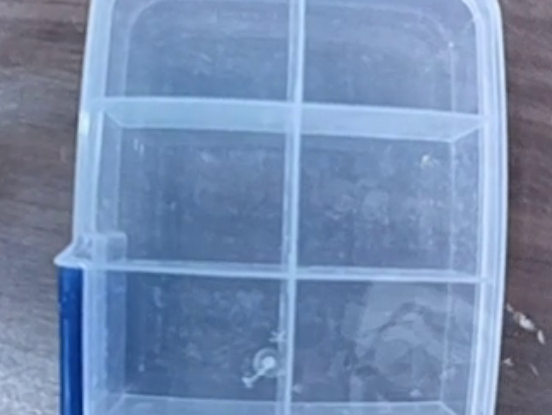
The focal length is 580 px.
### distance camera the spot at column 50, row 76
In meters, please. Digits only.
0.103

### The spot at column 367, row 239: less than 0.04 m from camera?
no

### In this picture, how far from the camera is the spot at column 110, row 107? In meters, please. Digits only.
0.096

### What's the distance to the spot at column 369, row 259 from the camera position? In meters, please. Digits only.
0.101

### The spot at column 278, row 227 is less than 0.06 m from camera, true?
no

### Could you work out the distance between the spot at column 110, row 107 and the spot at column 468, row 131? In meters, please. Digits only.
0.064

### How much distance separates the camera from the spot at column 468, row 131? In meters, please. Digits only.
0.103

